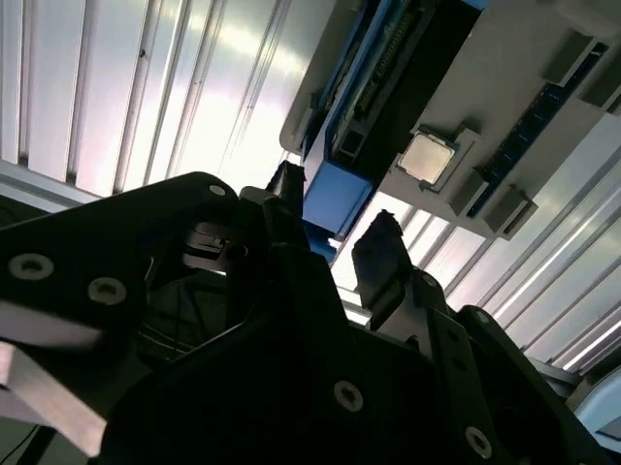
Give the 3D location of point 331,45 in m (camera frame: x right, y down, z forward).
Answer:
(0.016, -0.128, 0.263)

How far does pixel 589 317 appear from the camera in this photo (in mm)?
388

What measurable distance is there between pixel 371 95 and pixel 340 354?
0.318ft

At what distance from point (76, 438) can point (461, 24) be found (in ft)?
0.473

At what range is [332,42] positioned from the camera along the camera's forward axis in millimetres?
262

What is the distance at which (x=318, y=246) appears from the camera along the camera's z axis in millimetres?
158

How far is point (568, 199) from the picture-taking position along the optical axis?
0.321m

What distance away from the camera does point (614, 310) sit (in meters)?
0.382

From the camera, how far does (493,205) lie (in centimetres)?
31.6

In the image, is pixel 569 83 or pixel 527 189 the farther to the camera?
pixel 527 189

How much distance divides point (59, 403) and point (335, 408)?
0.044 metres

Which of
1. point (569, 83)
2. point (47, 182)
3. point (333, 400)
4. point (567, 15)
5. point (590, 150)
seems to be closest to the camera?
point (333, 400)

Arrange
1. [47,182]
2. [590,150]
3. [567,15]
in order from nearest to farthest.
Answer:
[567,15]
[590,150]
[47,182]

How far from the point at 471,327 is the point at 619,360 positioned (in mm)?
432

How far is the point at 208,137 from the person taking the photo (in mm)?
306

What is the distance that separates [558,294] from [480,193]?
171 mm

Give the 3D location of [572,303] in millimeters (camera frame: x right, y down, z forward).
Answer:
(264, 73, 380)

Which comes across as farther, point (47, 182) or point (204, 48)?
point (47, 182)

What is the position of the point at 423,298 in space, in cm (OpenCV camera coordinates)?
(3.4, 2.0, 11.3)

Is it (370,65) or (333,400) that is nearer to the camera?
(333,400)

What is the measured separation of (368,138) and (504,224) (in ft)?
0.686

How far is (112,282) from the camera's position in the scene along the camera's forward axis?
0.067m

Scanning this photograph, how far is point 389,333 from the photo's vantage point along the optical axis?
4.45 inches
